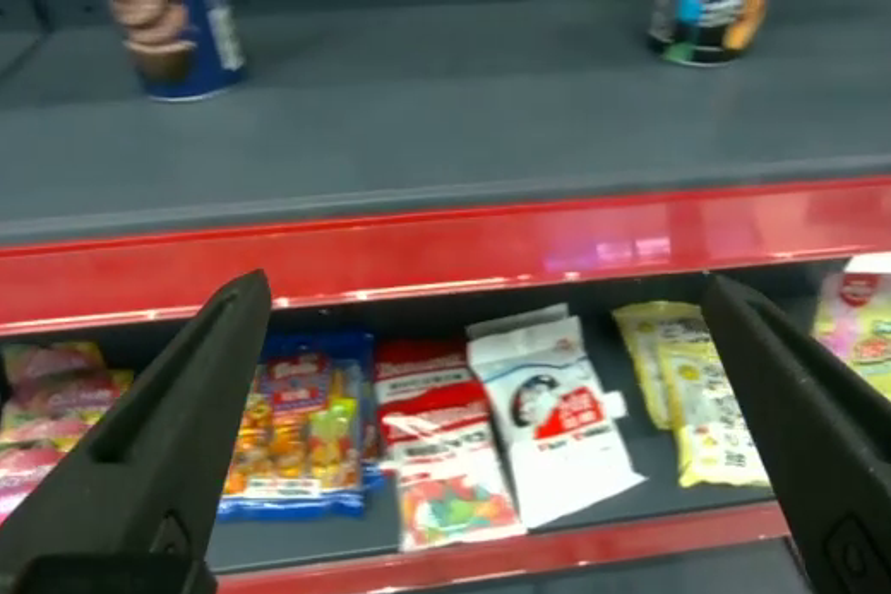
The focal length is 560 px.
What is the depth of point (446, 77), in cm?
36.7
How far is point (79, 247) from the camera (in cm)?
24.8
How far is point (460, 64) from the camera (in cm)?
38.3
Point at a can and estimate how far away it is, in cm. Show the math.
Pixel: (180, 31)
Edge pixels: (129, 50), (240, 50)
Apparent size = 240 − 129 = 111 px
True size ≈ 6.3 cm
Depth = focal length × true size / apparent size = 560 × 6.3 / 111 = 31.8 cm
